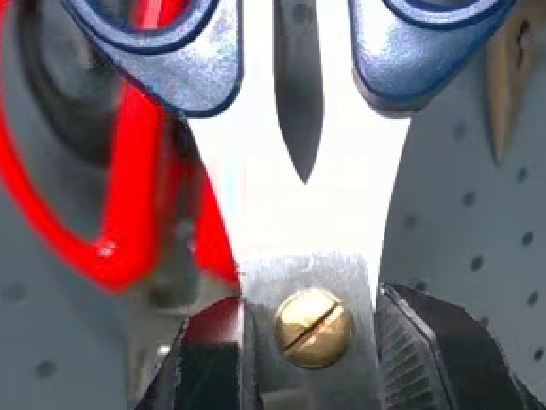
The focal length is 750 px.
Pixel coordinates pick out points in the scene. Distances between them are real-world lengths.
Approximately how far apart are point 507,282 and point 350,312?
19.3cm

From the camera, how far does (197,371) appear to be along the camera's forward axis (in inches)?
3.04

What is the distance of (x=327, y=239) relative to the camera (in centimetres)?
9.5

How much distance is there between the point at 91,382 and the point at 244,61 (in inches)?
5.98

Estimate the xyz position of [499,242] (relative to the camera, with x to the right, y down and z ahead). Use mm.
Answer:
(80, 14, 267)

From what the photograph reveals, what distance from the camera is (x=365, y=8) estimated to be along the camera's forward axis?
91mm

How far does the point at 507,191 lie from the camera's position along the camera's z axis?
0.866ft

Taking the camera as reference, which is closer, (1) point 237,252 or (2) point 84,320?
(1) point 237,252

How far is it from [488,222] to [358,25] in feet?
0.608

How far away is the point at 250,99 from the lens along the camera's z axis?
91mm

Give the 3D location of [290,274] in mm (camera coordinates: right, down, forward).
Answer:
(2, 9, 95)

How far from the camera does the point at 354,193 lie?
94 mm

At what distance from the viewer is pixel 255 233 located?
9.4cm

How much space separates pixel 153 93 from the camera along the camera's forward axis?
0.092 metres

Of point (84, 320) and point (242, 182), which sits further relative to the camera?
point (84, 320)

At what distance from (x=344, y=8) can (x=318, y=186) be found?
22mm
